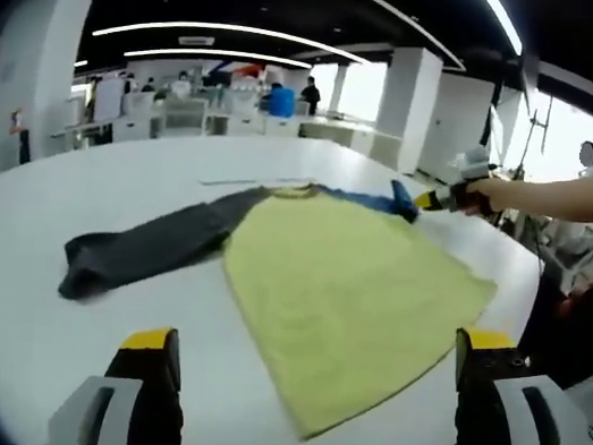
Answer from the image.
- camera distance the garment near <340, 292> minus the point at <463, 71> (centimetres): -308
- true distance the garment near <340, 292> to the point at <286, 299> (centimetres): 6
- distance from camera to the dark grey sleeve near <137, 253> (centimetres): 27
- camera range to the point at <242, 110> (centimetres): 218
